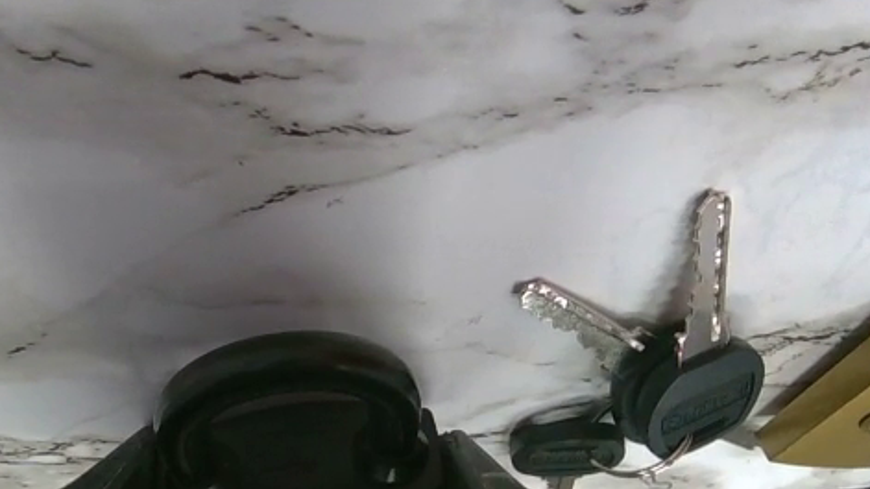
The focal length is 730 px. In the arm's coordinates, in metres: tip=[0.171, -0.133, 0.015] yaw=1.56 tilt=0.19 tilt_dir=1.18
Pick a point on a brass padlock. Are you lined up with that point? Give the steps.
Brass padlock: at (859, 416)
Where the gripper would land: (306, 441)
Offset right in the picture ≈ 0.127 m
Offset up in the picture ≈ -0.012 m (as if seen from straight overhead; perspective puts the point's pixel above the landing spot)
Picture right, in the arm's axes = (cos(yaw), sin(yaw)) = (cos(1.56), sin(1.56)) = (0.011, 1.000)
Picture up, in the arm's axes = (-sin(yaw), cos(yaw)) = (-1.000, 0.011)
Move = offset right · picture right + offset up · picture up = 0.127 · (0.011, 1.000) + (-0.012) · (-1.000, 0.011) = (0.013, 0.127) m
New position = tip + move = (0.171, -0.133) + (0.013, 0.127) = (0.184, -0.006) m
Length of the move = √(0.013² + 0.127²) = 0.128 m
Lined up (within 0.02 m)? 0.128 ≥ 0.02, so no
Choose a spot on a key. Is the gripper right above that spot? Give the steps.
Key: at (551, 451)
Where the gripper would land: (306, 441)
Offset right in the picture ≈ 0.057 m
Offset up in the picture ≈ -0.020 m
Picture right, in the arm's axes = (cos(yaw), sin(yaw)) = (cos(1.56), sin(1.56)) = (0.011, 1.000)
Picture up, in the arm's axes = (-sin(yaw), cos(yaw)) = (-1.000, 0.011)
Move = offset right · picture right + offset up · picture up = 0.057 · (0.011, 1.000) + (-0.020) · (-1.000, 0.011) = (0.021, 0.057) m
New position = tip + move = (0.171, -0.133) + (0.021, 0.057) = (0.192, -0.076) m
Length of the move = √(0.021² + 0.057²) = 0.061 m
Lined up (within 0.02 m)? 0.061 ≥ 0.02, so no
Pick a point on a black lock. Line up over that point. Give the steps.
Black lock: at (298, 443)
Where the gripper would land: (306, 441)
Offset right in the picture ≈ -0.002 m
Offset up in the picture ≈ 0.006 m
Picture right, in the arm's axes = (cos(yaw), sin(yaw)) = (cos(1.56), sin(1.56)) = (0.011, 1.000)
Picture up, in the arm's axes = (-sin(yaw), cos(yaw)) = (-1.000, 0.011)
Move = offset right · picture right + offset up · picture up = -0.002 · (0.011, 1.000) + 0.006 · (-1.000, 0.011) = (-0.006, -0.002) m
New position = tip + move = (0.171, -0.133) + (-0.006, -0.002) = (0.165, -0.135) m
Length of the move = √((-0.006)² + (-0.002)²) = 0.006 m
Lined up to begin with (within 0.02 m)? 0.006 < 0.02, so yes
